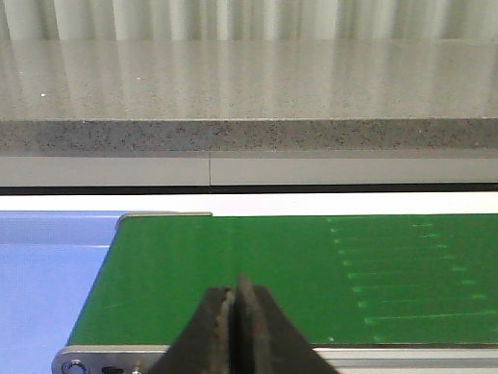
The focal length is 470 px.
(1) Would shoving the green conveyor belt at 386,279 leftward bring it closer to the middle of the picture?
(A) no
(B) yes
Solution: (B) yes
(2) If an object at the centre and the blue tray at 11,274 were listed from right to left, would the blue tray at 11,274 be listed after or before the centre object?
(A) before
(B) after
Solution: (B) after
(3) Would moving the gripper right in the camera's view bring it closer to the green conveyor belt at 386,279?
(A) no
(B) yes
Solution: (B) yes
